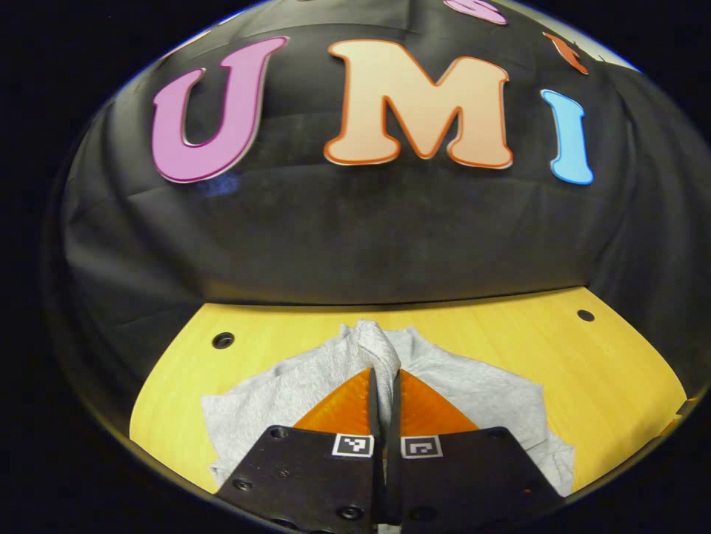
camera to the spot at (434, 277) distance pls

45.2cm.

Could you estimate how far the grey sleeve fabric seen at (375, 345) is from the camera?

14.9cm.

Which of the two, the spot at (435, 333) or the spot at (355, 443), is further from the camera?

The spot at (435, 333).

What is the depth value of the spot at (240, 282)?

47.2cm.

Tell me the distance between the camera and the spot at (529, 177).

34.4cm.

